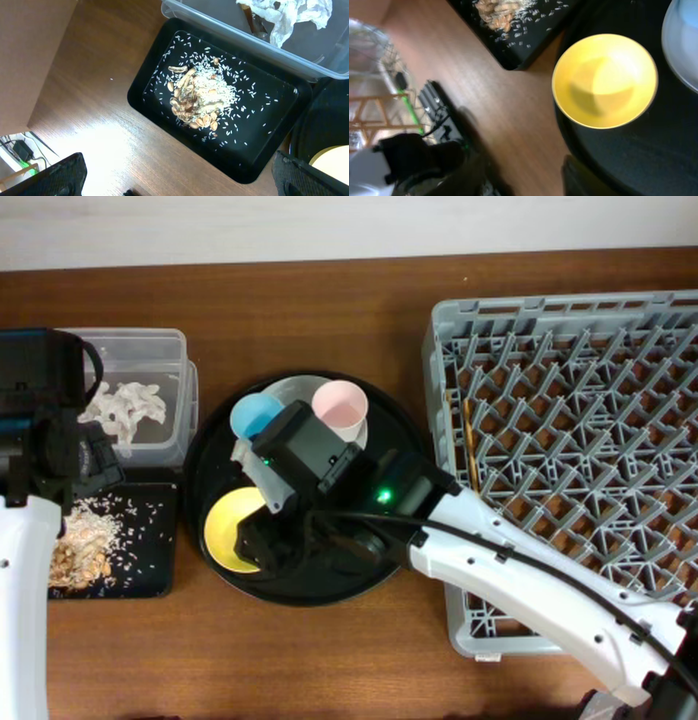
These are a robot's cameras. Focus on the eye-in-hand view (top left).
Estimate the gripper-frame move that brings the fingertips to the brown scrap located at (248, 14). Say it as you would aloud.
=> Right eleven centimetres, up five centimetres, forward twenty-seven centimetres
